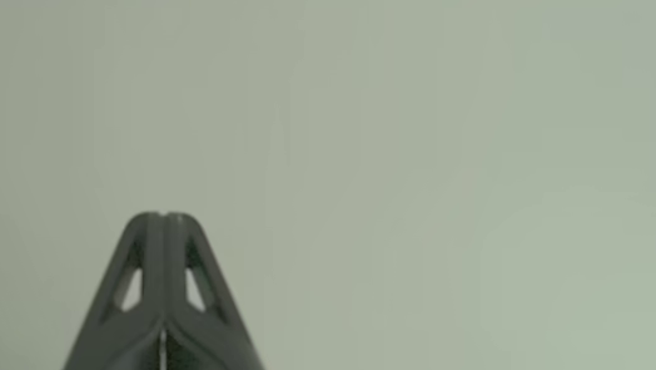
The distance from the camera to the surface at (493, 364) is 35.1 in.
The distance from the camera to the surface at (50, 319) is 30.2 in.
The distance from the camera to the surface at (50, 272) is 28.7 in.
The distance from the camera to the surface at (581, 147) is 28.4 in.
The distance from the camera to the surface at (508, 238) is 30.7 in.
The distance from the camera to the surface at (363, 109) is 26.5 in.
